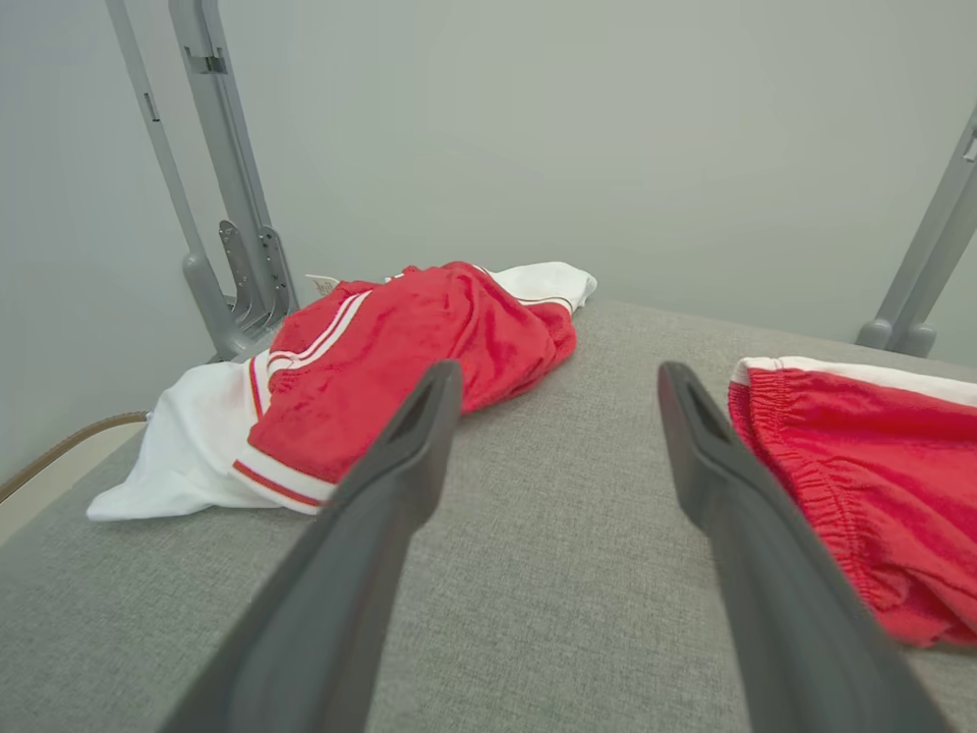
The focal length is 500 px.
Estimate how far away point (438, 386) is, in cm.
9.9
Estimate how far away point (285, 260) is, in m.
0.80
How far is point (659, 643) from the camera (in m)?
0.19
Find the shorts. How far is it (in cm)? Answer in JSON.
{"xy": [963, 509], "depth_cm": 21.4}
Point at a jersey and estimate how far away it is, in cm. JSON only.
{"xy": [402, 347], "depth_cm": 27.7}
